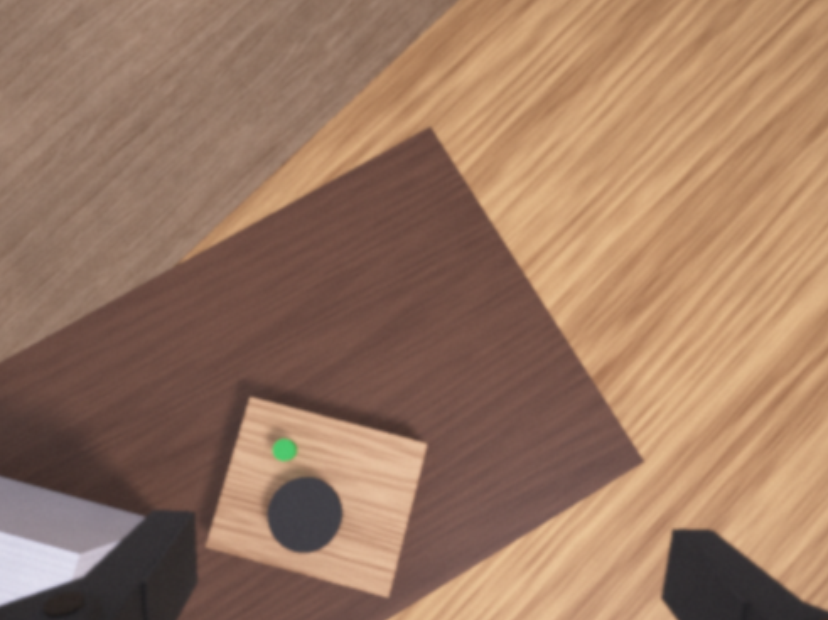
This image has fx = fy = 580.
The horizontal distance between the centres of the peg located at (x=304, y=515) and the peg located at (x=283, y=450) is 4 cm.
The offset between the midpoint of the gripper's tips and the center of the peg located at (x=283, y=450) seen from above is 7 cm.
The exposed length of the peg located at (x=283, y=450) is 1 cm.
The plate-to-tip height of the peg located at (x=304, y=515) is 1 cm.
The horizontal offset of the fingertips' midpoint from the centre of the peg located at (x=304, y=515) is 6 cm.
